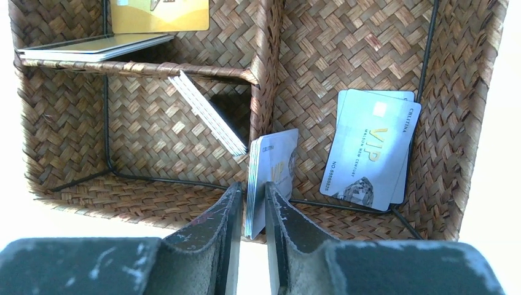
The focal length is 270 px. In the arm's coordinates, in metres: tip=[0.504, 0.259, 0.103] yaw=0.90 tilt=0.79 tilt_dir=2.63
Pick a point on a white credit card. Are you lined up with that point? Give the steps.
White credit card: at (378, 117)
Going straight down, the gripper lands at: (253, 185)
Offset right in the image ≈ 0.082 m
Offset up in the image ≈ 0.040 m
Image right, in the arm's axes = (cos(yaw), sin(yaw)) = (cos(0.90), sin(0.90)) = (0.622, 0.783)
Image up, in the arm's axes = (-sin(yaw), cos(yaw)) = (-0.783, 0.622)
Move = offset right × image right + offset up × image up = 0.082 × (0.622, 0.783) + 0.040 × (-0.783, 0.622) = (0.020, 0.089) m
New position = tip + move = (0.504, 0.259) + (0.020, 0.089) = (0.524, 0.348) m
Distance to move = √(0.020² + 0.089²) = 0.091 m
Lined up (within 0.02 m)? 0.091 ≥ 0.02, so no
